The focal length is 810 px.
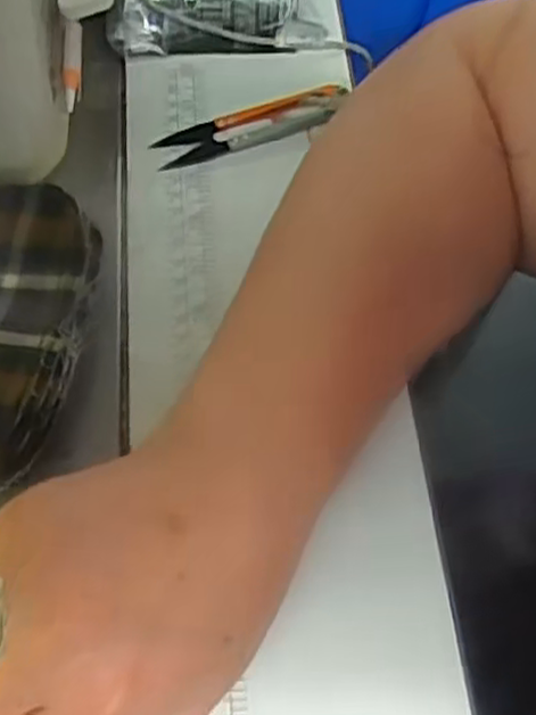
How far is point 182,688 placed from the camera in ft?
0.716

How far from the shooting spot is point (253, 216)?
0.381m

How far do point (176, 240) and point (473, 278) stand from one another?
0.433 ft

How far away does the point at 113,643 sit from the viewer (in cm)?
21.1

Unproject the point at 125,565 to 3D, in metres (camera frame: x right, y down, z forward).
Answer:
(-0.040, 0.059, 0.225)

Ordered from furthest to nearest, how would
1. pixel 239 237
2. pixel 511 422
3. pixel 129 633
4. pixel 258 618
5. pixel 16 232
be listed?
pixel 511 422 > pixel 239 237 > pixel 16 232 > pixel 258 618 > pixel 129 633

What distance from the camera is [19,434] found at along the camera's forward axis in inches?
11.14

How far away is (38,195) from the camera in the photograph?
1.056 ft

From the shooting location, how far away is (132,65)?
16.29 inches

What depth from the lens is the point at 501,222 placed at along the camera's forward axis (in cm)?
32.8

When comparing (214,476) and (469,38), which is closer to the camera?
(214,476)

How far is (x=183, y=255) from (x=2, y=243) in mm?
82

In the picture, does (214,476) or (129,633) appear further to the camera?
(214,476)

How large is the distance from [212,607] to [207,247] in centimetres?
18.5

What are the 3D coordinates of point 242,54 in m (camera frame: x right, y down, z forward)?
(-0.014, -0.158, 0.430)

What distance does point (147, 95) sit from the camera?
41.1 centimetres

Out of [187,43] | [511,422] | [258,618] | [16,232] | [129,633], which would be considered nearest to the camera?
[129,633]

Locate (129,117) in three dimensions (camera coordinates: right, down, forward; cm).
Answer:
(-7.0, -11.9, 40.5)

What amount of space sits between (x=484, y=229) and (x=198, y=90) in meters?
0.176

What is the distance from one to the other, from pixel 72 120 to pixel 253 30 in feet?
0.346

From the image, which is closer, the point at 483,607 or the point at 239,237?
the point at 239,237

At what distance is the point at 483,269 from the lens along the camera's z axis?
1.067 feet

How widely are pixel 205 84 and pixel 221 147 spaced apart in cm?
4.8
